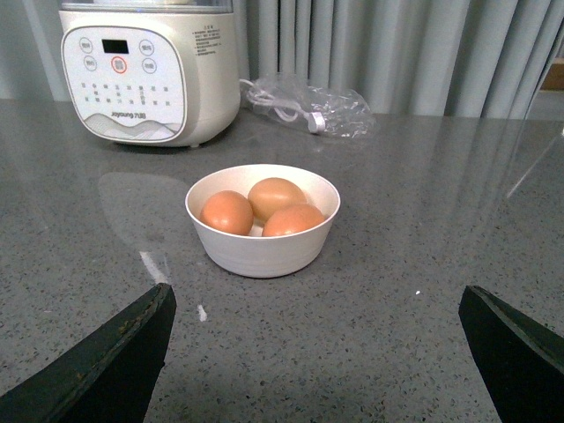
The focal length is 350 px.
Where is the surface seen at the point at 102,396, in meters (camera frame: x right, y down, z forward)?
(-0.035, 0.035, 0.068)

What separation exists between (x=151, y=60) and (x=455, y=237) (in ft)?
1.218

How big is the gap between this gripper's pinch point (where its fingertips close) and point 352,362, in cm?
12.3

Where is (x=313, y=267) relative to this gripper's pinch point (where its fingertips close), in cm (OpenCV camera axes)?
(1.6, 1.8, 17.5)

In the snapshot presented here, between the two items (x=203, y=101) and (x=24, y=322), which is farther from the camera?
(x=203, y=101)

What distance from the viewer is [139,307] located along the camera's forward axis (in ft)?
0.280

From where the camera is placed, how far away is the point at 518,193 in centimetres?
39.5

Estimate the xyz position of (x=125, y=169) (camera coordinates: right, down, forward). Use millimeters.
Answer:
(-193, -57, 429)

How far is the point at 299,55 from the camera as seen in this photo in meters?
0.647

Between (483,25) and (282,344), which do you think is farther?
(483,25)

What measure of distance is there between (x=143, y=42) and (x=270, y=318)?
1.106 ft

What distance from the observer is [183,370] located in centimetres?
19.6

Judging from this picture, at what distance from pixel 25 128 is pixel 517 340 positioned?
2.319 ft

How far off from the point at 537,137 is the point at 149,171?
605mm

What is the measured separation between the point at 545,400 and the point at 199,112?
0.438 metres

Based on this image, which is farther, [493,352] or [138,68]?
[138,68]

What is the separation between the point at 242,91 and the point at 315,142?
228 millimetres

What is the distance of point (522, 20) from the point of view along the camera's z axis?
1.924 feet

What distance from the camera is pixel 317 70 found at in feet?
2.161

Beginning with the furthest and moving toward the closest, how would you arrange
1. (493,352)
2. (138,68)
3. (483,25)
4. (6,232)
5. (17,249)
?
(483,25), (138,68), (6,232), (17,249), (493,352)

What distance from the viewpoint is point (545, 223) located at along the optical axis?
33.9 cm

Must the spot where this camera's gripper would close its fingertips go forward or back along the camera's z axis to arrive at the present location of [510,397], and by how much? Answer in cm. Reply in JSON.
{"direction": "back", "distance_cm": 1.9}

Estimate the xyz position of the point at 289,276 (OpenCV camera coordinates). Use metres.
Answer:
(0.005, 0.046, 0.266)

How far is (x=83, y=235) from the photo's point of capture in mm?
308

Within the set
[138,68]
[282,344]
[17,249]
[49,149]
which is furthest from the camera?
[49,149]

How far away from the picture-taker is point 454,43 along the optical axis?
0.616m

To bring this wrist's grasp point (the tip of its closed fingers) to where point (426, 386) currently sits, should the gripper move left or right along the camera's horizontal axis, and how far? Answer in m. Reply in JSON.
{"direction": "right", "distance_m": 0.071}
